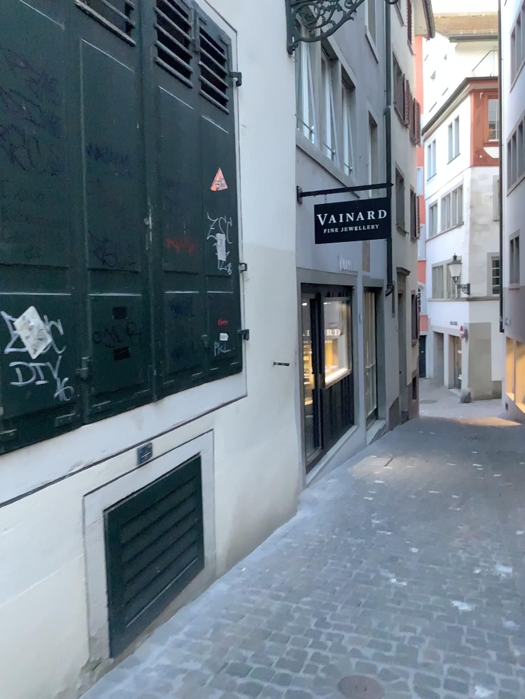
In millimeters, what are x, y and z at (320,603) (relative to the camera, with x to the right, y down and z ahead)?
(309, 1383, 3076)

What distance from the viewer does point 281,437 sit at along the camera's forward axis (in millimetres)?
4430

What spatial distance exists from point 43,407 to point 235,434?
178cm

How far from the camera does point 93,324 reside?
2.24 meters

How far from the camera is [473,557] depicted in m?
3.92

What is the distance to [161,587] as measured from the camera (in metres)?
2.77

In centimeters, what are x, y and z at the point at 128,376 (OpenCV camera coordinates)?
(-57, 15, 250)

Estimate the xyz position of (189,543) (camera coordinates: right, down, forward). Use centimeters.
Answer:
(-38, 106, 306)

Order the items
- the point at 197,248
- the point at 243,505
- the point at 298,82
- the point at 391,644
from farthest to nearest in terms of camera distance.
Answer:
the point at 298,82
the point at 243,505
the point at 197,248
the point at 391,644

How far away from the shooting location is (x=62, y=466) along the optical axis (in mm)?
2100

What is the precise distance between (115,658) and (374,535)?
7.76ft

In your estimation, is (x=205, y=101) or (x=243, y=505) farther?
(x=243, y=505)

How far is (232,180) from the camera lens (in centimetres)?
357

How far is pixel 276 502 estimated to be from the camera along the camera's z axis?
14.4 feet

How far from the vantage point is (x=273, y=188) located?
4.19 meters

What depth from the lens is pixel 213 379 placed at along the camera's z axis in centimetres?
332

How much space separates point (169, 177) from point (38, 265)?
104 cm

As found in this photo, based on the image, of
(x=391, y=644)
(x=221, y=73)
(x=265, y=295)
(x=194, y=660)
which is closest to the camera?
(x=194, y=660)

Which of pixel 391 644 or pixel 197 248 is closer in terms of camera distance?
pixel 391 644

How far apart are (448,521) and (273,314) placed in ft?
7.28

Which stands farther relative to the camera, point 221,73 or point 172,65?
point 221,73

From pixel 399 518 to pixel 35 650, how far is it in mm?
3343

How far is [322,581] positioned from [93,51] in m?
2.93
